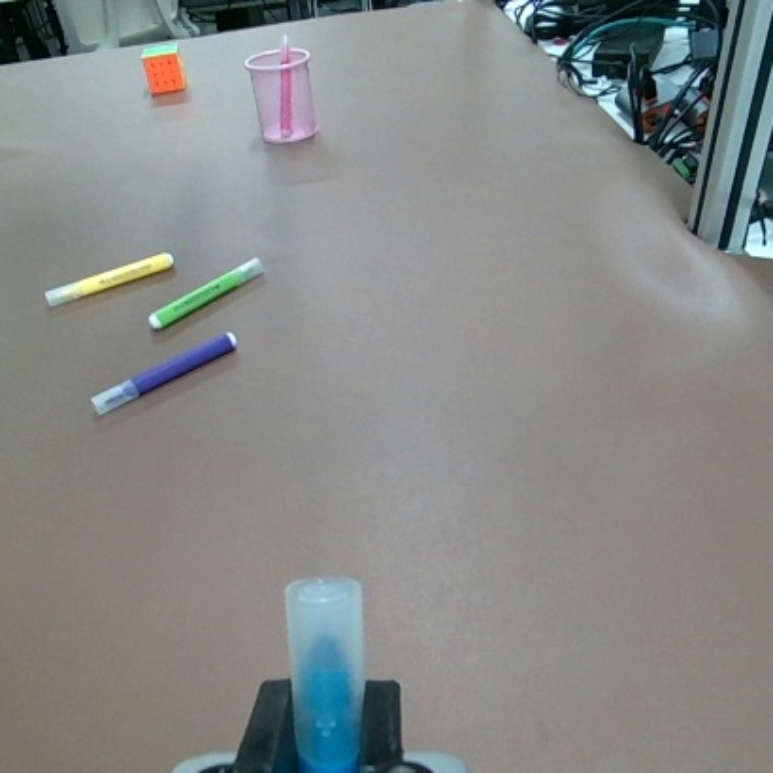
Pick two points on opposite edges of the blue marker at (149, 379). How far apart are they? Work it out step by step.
Real size ≈ 13.0 cm
Edge pixels: (94, 407), (235, 338)
Apparent size = sqrt((235 - 94)^2 + (407 - 338)^2) = 157 px
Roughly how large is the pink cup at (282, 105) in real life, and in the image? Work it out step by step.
Real size ≈ 12.3 cm
Edge pixels: (275, 49), (287, 143)
Apparent size = sqrt((287 - 275)^2 + (143 - 49)^2) = 95 px
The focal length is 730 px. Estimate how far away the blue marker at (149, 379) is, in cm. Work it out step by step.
Depth = focal length * real size / apparent size = 730 * 13.0 / 157 = 60.4 cm
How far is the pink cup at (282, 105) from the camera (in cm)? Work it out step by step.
Depth = focal length * real size / apparent size = 730 * 12.3 / 95 = 94.5 cm
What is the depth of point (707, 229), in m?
0.678
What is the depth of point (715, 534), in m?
0.441
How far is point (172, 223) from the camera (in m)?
0.853
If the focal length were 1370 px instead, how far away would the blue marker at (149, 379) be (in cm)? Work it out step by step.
Depth = focal length * real size / apparent size = 1370 * 13.0 / 157 = 113.4 cm
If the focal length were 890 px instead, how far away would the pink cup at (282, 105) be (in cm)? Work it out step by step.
Depth = focal length * real size / apparent size = 890 * 12.3 / 95 = 115.2 cm
